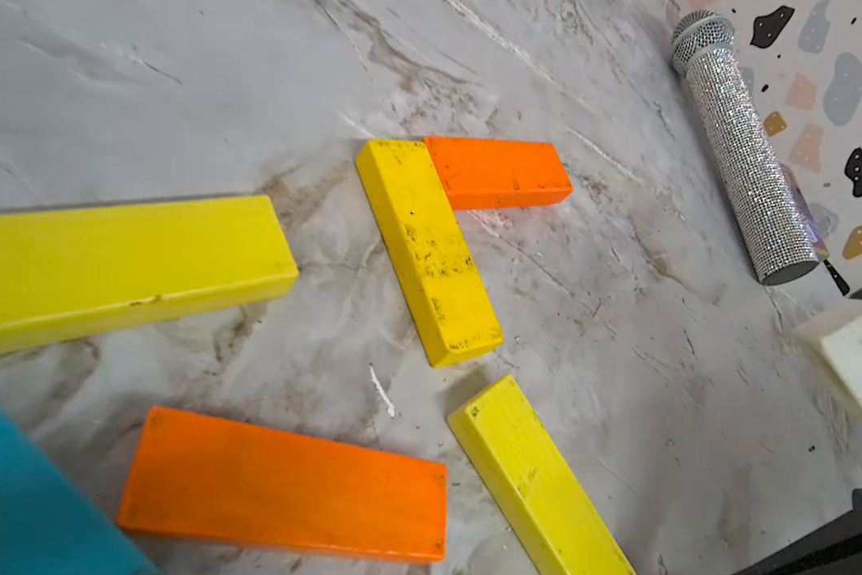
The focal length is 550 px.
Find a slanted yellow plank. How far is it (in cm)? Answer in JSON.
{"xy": [542, 504], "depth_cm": 19.7}
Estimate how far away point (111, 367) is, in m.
0.152
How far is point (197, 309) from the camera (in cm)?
16.6
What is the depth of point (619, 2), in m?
0.479
